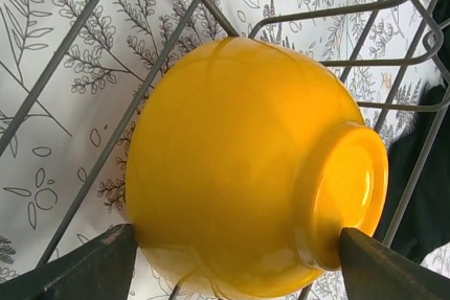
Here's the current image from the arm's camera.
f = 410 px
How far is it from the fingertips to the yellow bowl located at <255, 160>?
I'd put it at 0.041 meters.

